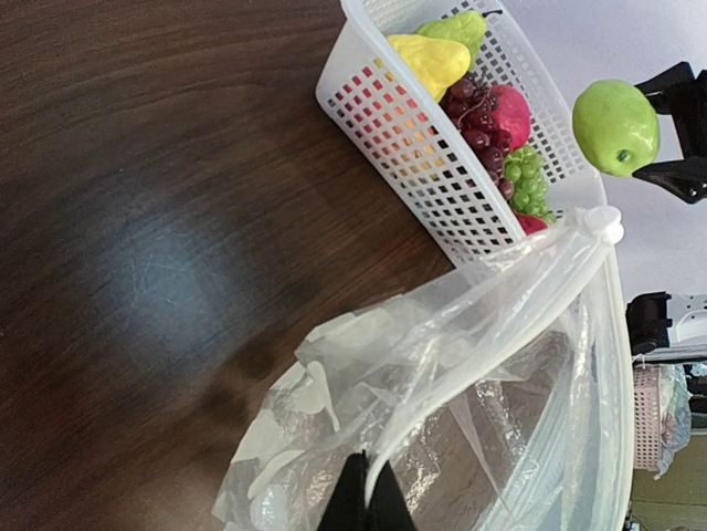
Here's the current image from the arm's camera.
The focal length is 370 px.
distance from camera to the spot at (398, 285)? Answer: It's roughly 29.6 centimeters from the lens.
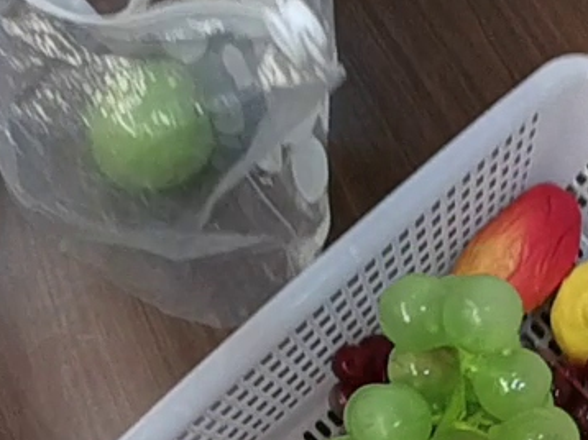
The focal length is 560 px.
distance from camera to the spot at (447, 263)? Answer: It's roughly 30.8 centimeters from the lens.
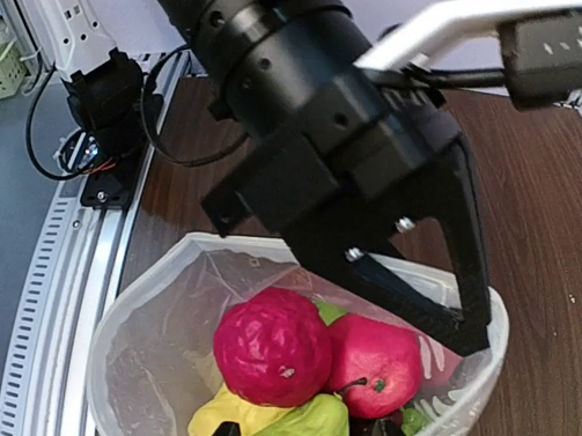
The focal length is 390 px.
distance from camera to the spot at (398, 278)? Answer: It's roughly 13.7 centimeters from the lens.
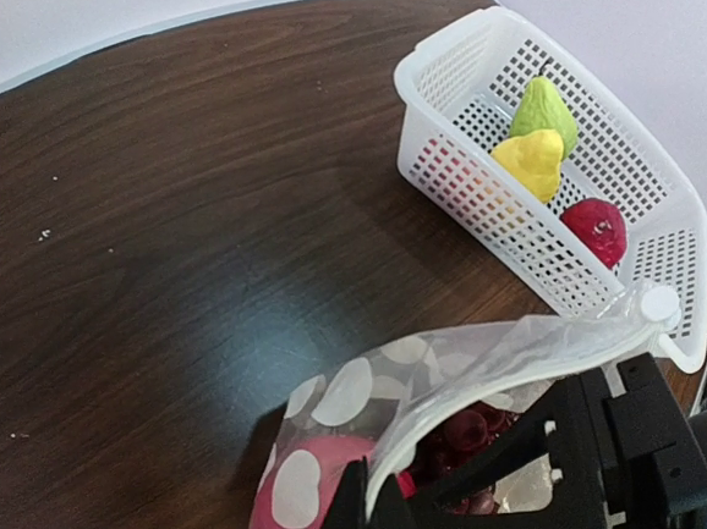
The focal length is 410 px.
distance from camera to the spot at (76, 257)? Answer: It's roughly 24.3 centimeters from the lens.
